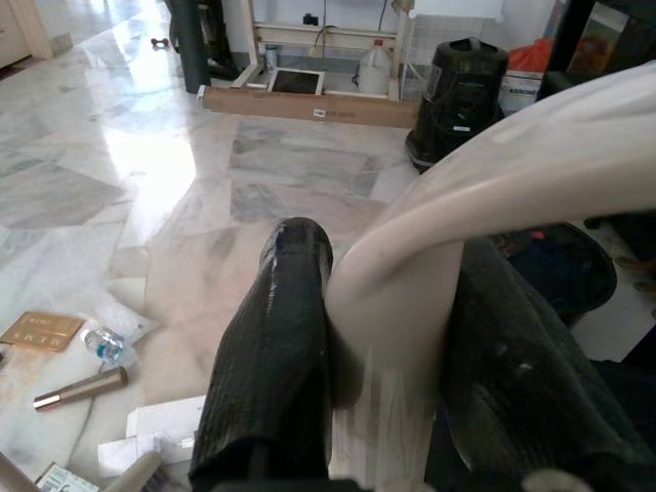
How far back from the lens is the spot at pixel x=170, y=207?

126.7 cm

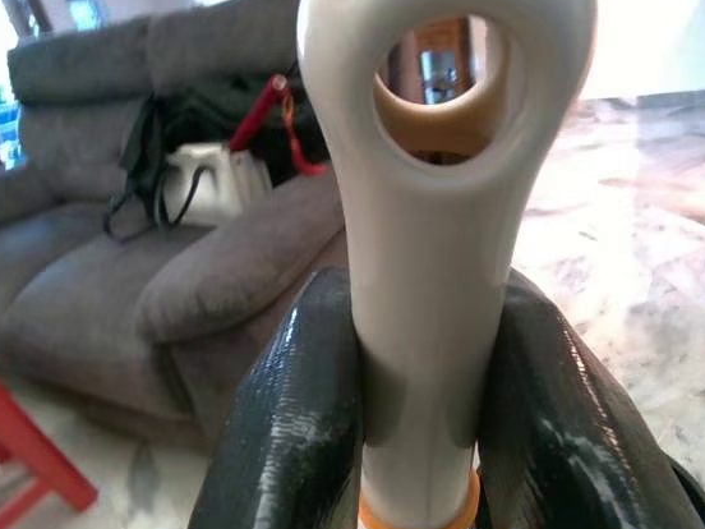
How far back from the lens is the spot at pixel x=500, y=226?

5.9 cm

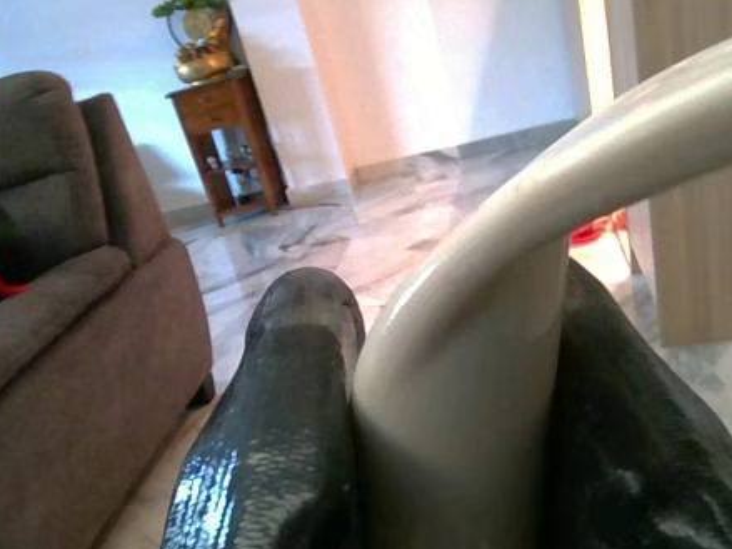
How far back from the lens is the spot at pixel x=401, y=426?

6.4 cm

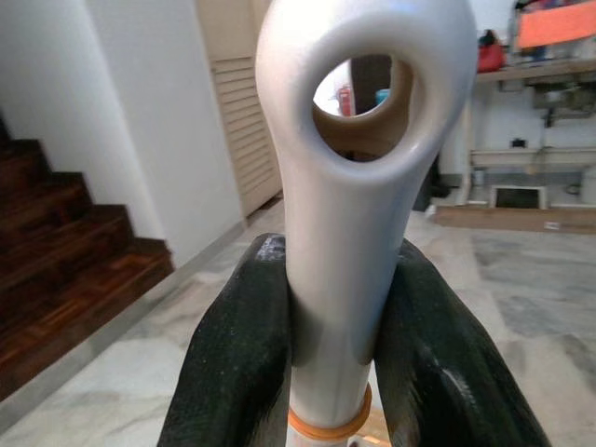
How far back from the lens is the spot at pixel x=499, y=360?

6.2 cm

